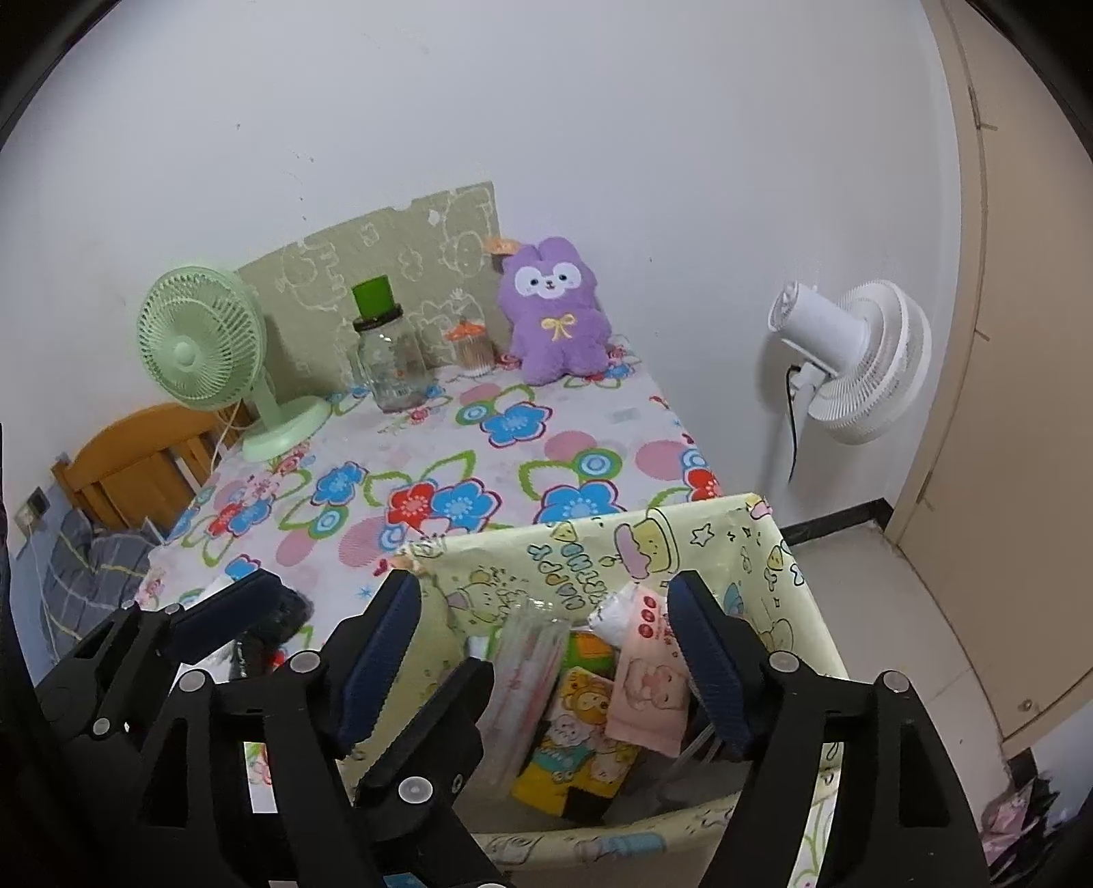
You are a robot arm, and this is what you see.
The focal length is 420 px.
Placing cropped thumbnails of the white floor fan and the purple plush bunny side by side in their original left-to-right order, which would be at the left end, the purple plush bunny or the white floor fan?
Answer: The purple plush bunny.
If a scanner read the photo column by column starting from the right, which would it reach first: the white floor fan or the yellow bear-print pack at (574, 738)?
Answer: The white floor fan.
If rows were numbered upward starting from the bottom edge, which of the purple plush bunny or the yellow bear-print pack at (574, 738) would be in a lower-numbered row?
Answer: The yellow bear-print pack.
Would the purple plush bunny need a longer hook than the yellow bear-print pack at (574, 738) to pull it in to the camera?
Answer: Yes.
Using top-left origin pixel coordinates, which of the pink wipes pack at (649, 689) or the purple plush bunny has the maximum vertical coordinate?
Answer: The pink wipes pack.
